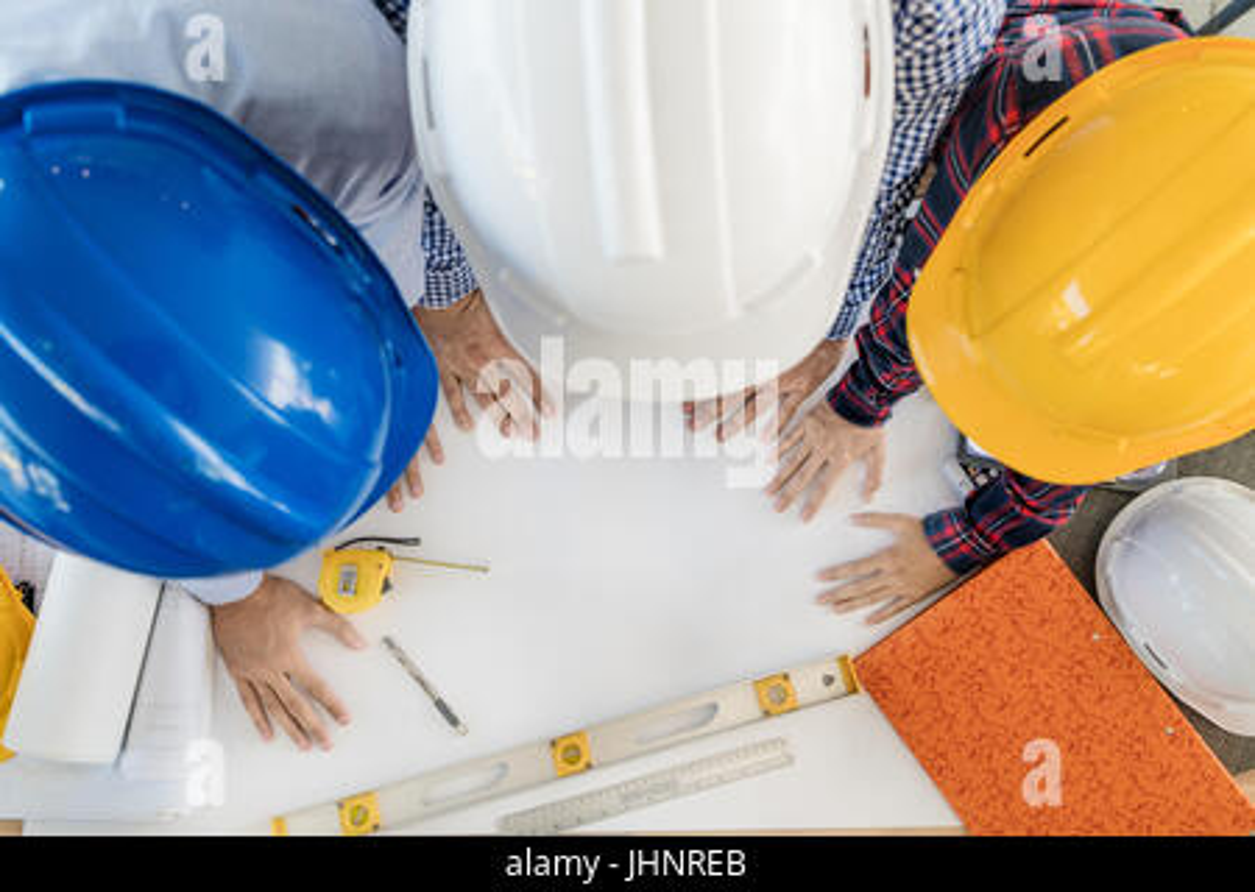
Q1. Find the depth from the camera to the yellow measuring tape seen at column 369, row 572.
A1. 94.7 cm

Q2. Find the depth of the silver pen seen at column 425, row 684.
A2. 95.4 cm

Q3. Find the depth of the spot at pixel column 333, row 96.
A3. 73.4 cm

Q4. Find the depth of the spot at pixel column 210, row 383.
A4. 59.7 cm

